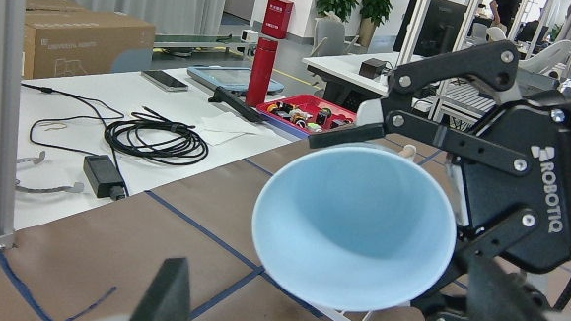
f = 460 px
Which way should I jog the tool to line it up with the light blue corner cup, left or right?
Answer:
right
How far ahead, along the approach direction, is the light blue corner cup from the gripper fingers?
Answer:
about 0.073 m
